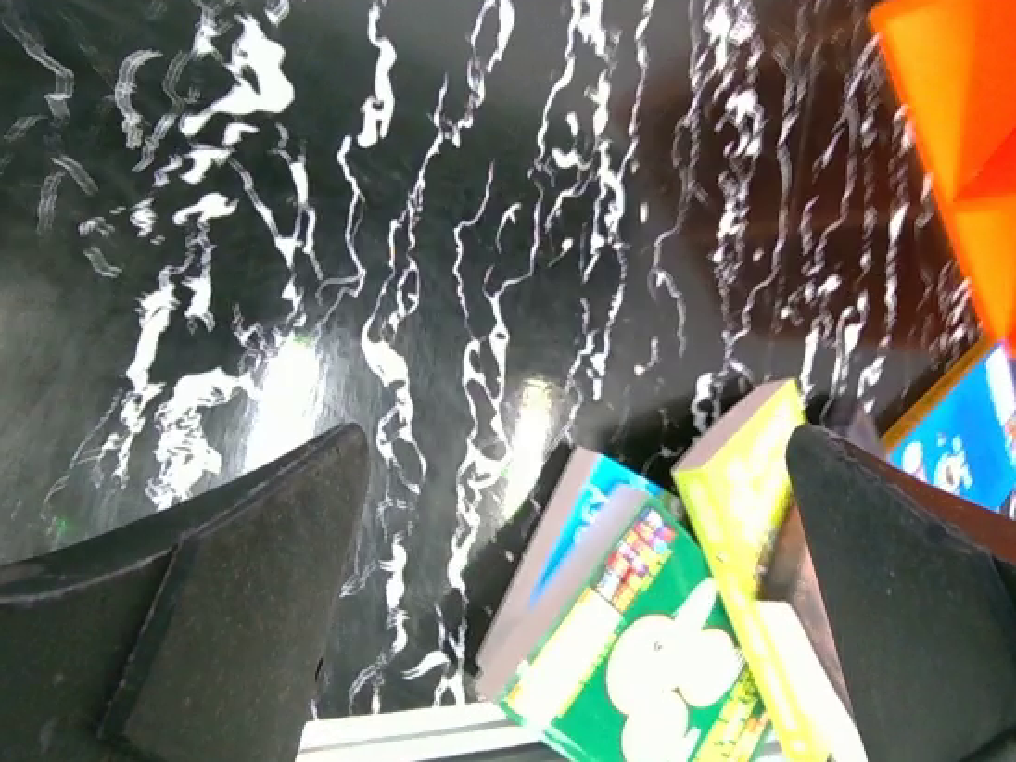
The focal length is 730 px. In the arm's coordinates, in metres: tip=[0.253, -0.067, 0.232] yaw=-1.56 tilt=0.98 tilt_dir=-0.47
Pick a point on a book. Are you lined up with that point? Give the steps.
Book: at (633, 679)
Going straight down, the gripper lands at: (309, 359)
Offset right in the picture ≈ 0.158 m
Offset up in the picture ≈ -0.177 m
Picture right, in the arm's axes = (cos(yaw), sin(yaw)) = (cos(-1.56), sin(-1.56)) = (0.011, -1.000)
Picture up, in the arm's axes = (-sin(yaw), cos(yaw)) = (1.000, 0.011)
Move = offset right × picture right + offset up × picture up = 0.158 × (0.011, -1.000) + (-0.177) × (1.000, 0.011) = (-0.175, -0.160) m
Target = tip + move = (0.253, -0.067) + (-0.175, -0.160) = (0.078, -0.227) m
Length of the move = √((-0.175)² + (-0.160)²) = 0.237 m
Lined up (within 0.02 m)? 0.237 ≥ 0.02, so no
